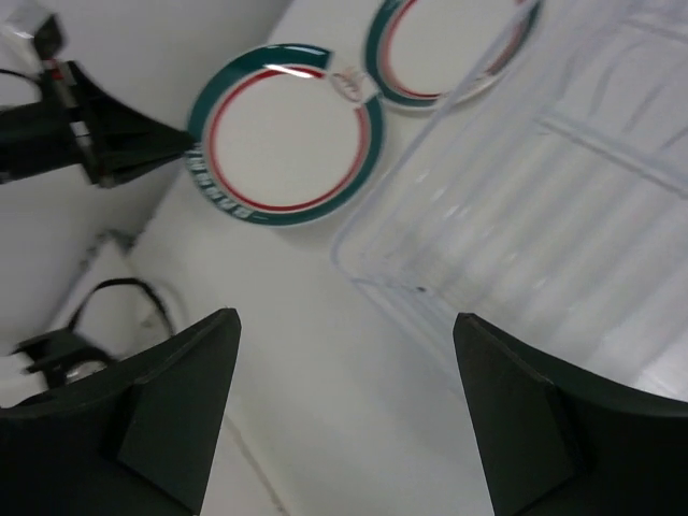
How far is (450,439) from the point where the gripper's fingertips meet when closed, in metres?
0.260

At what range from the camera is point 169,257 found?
24.35 inches

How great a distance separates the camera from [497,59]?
1.374 ft

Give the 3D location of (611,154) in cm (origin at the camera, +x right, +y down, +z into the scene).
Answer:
(21.7, -9.2, 35.1)

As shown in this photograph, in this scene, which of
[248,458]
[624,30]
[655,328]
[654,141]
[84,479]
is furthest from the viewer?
[248,458]

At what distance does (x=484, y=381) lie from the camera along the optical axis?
119 mm

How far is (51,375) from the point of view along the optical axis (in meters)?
0.405

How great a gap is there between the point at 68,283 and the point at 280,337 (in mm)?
530

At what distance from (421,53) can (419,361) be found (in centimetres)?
34.0

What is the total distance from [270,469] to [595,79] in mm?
491

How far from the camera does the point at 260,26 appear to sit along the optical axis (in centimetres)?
72.3

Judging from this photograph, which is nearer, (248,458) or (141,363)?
(141,363)

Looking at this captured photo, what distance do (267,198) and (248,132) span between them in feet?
0.260

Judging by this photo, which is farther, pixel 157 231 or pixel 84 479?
pixel 157 231

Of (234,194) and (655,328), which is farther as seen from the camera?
(234,194)

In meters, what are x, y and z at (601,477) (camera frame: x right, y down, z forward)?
(0.038, 0.033, 0.064)

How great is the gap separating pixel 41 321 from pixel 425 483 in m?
0.771

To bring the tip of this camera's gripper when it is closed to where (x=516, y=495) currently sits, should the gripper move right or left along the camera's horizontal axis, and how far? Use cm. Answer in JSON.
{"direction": "right", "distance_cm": 4.1}

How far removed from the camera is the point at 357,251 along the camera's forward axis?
455 mm

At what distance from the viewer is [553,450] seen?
0.079 metres

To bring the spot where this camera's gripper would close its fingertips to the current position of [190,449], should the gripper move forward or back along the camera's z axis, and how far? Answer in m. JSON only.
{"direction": "back", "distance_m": 0.042}

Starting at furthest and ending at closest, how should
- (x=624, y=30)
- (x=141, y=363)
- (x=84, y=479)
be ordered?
(x=624, y=30) > (x=141, y=363) > (x=84, y=479)

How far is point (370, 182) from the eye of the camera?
0.467 m

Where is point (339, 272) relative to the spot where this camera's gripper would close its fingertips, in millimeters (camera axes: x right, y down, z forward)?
(-11, -12, 309)

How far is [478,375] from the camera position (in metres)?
0.123

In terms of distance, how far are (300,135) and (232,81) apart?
92 mm

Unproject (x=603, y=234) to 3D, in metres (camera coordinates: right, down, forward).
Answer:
(0.203, -0.023, 0.339)
